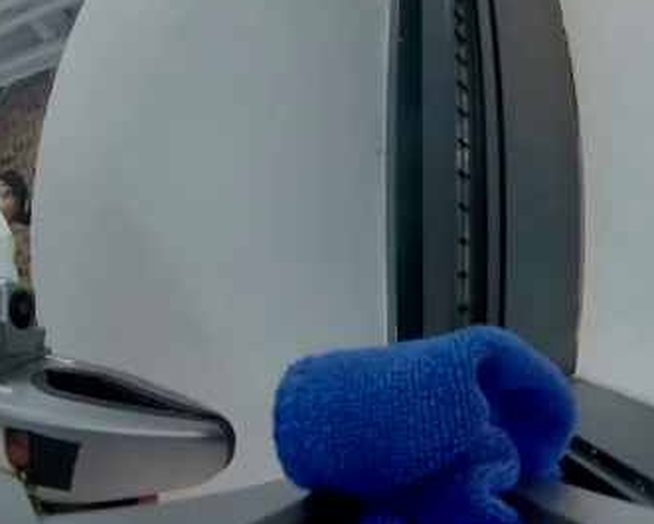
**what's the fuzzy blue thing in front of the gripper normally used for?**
wiping and cleaning surfaces

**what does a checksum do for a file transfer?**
It lets the receiver check whether the data was corrupted or changed along the way.

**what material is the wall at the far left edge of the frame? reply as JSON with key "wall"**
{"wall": "brick"}

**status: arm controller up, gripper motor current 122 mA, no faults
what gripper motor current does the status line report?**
The gripper motor current is 122 mA.

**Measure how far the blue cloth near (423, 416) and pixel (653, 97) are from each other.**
Taking depth into account, the blue cloth near (423, 416) and pixel (653, 97) are 6.7 inches apart.

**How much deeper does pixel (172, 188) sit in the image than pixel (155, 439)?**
Behind pixel (155, 439), at a greater camera distance, sits pixel (172, 188), by 5.0 inches.

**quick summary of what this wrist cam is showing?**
A bunched-up blue cloth sits near a grey gripper finger, with a plain pale panel and a dark vertical frame behind, and part of a person in a dark cap at the left edge.

